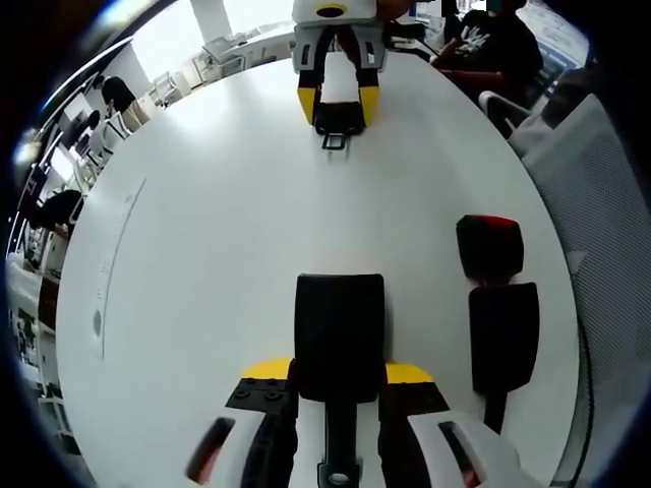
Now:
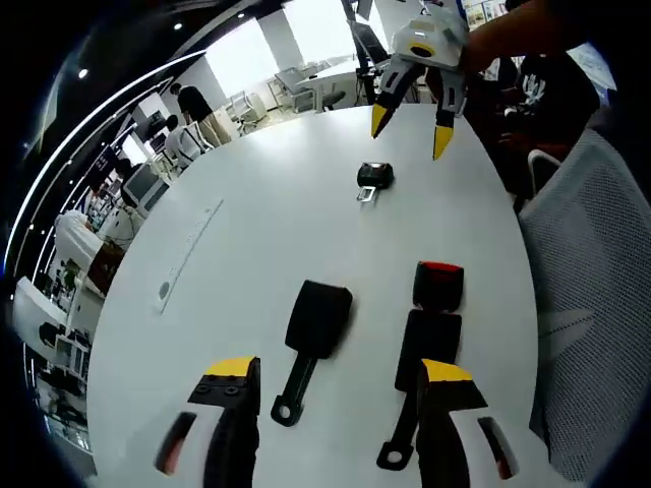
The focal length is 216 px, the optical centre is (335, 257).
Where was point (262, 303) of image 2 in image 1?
[234, 323]
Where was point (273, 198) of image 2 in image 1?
[213, 156]
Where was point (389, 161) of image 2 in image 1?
hidden
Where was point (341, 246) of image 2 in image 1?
[343, 203]
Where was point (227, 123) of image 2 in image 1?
[150, 108]
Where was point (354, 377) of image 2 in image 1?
hidden
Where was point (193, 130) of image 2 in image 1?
[116, 122]
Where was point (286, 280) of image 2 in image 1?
[264, 274]
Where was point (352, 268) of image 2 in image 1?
[374, 235]
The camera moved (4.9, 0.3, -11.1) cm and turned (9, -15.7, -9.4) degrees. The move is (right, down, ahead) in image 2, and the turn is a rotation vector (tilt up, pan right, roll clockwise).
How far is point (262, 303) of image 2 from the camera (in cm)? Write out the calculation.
In image 1: (234, 323)
Lens distortion: too large to triangulate
Estimated depth ≈ 25.5 cm
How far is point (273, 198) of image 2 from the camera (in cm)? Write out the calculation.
In image 1: (213, 156)
Lens distortion: too large to triangulate
Estimated depth ≈ 37.3 cm
